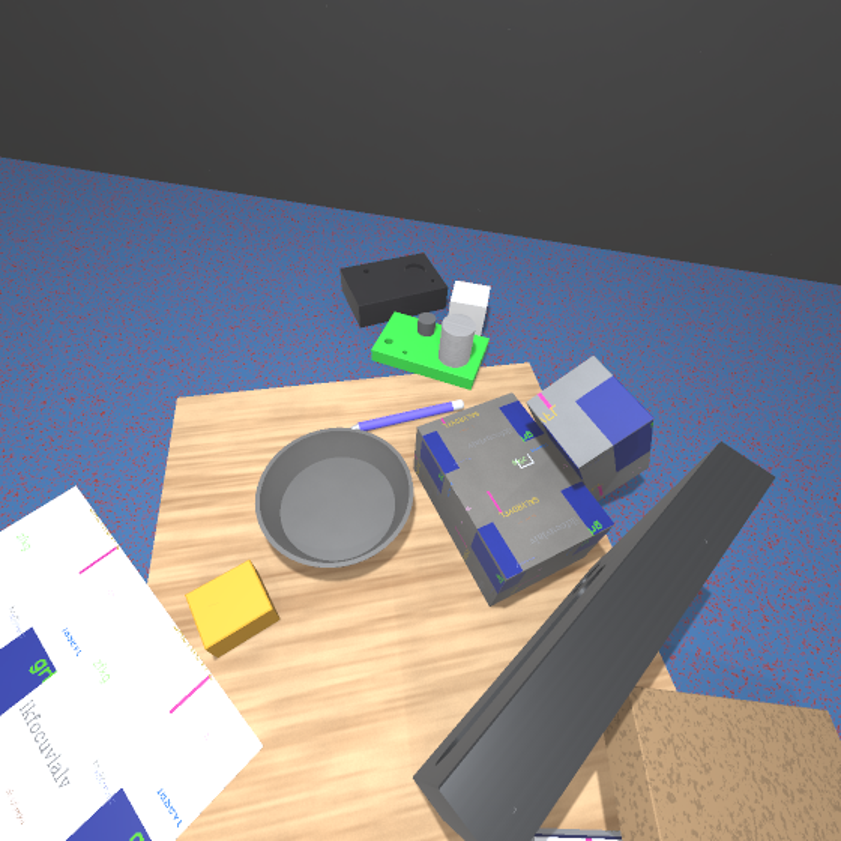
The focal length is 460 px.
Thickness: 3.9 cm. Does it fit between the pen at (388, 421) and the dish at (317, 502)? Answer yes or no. no
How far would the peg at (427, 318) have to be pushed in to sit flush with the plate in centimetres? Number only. 1.4
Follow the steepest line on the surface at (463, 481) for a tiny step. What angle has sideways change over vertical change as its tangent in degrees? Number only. 90
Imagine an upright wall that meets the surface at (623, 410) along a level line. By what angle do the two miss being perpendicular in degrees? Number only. 29
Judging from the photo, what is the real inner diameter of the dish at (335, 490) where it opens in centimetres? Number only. 9.3
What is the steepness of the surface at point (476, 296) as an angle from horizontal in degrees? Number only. 0
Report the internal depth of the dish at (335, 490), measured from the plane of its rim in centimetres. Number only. 2.0
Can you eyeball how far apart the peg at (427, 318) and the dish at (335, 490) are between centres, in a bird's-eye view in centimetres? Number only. 17.6
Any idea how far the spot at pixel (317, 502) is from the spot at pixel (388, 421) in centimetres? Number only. 8.1
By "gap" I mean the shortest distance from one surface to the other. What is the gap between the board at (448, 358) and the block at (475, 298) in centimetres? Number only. 0.8
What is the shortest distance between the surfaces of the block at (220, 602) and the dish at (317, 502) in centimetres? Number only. 1.4
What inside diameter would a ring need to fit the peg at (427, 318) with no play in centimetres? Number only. 1.5
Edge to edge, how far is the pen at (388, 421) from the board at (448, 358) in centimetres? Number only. 1.7
